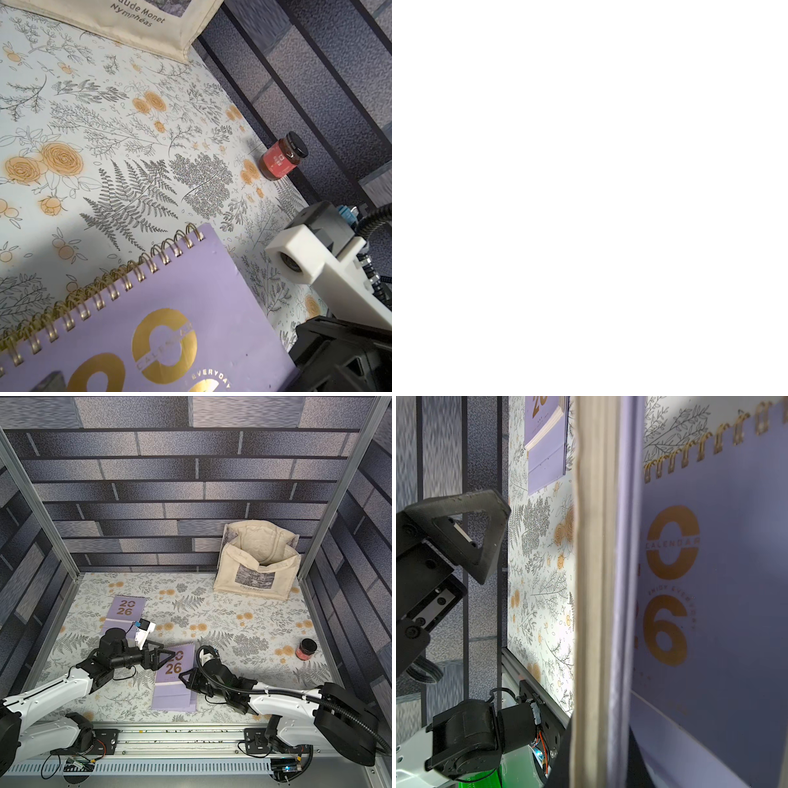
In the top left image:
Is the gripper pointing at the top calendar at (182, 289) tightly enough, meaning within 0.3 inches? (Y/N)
N.
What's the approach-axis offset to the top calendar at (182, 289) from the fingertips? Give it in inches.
2.6 inches.
